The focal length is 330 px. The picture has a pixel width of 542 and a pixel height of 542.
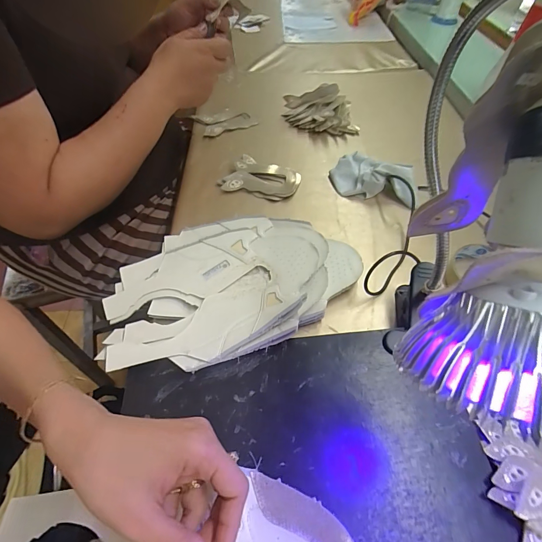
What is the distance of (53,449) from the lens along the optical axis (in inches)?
7.89

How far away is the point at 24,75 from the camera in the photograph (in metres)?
0.346

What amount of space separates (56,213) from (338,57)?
72.6 cm

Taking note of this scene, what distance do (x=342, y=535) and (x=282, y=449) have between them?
0.070 meters

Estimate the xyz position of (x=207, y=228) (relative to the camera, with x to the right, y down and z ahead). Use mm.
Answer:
(-83, -56, 431)

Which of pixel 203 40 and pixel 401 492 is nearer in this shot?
pixel 401 492

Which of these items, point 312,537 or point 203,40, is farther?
point 203,40

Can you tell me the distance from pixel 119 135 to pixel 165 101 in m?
0.077

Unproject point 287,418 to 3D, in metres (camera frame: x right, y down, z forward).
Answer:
(0.015, 0.130, 0.289)

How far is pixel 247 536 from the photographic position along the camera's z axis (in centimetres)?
23.5

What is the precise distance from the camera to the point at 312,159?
0.553 m

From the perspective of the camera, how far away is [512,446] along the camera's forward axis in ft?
0.904

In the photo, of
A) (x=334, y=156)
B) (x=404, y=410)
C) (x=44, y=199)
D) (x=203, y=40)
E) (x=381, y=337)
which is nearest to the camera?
(x=404, y=410)

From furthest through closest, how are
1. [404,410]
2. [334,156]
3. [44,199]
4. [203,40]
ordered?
[334,156]
[203,40]
[44,199]
[404,410]

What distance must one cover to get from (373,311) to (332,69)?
64.0 centimetres

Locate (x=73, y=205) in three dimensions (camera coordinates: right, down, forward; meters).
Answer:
(-0.246, -0.081, 0.407)

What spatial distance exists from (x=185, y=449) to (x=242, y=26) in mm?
1064

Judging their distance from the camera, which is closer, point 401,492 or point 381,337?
point 401,492

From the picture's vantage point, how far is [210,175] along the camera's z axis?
533mm

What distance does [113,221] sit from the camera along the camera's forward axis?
0.520 meters

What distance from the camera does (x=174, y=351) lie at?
31.3 cm

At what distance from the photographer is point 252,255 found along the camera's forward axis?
1.323 ft

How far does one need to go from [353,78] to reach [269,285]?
24.60 inches
